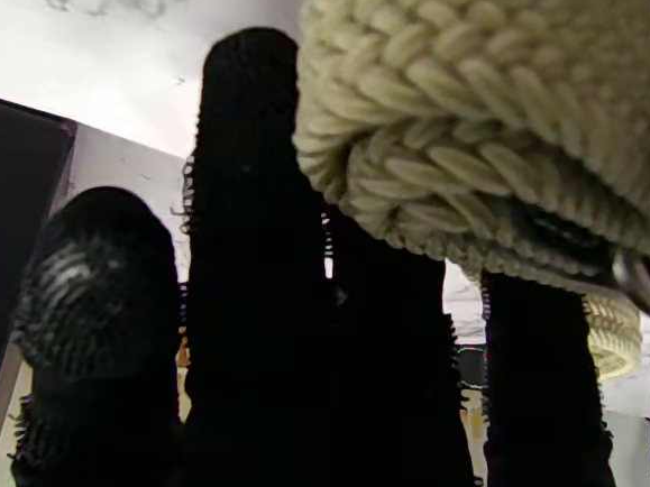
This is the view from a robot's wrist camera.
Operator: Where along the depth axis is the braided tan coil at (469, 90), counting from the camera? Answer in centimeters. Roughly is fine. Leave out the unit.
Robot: 7
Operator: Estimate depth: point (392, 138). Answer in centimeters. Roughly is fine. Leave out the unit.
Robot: 7
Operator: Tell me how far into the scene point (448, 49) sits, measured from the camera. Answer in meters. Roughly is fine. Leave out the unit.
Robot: 0.07
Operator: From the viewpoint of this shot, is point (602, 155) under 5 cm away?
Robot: no
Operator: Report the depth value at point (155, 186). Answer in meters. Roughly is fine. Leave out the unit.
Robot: 0.21
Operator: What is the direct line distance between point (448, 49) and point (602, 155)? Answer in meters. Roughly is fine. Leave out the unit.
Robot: 0.02
